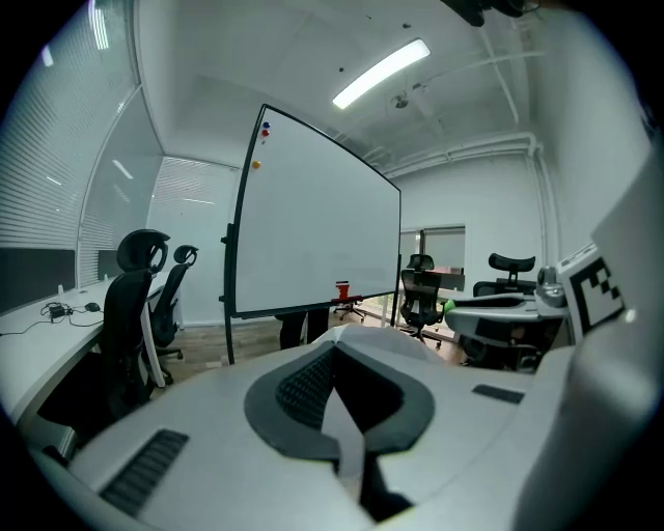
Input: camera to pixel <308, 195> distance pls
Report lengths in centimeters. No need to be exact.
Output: Maybe 67 cm.
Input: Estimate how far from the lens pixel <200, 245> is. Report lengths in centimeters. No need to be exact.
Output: 182 cm.
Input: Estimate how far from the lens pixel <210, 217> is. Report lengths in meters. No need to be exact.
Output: The depth is 1.86 m.
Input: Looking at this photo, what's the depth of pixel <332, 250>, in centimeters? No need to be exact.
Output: It's roughly 78 cm from the lens.
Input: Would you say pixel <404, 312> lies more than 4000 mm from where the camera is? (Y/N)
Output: N
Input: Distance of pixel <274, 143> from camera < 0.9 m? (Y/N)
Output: Y
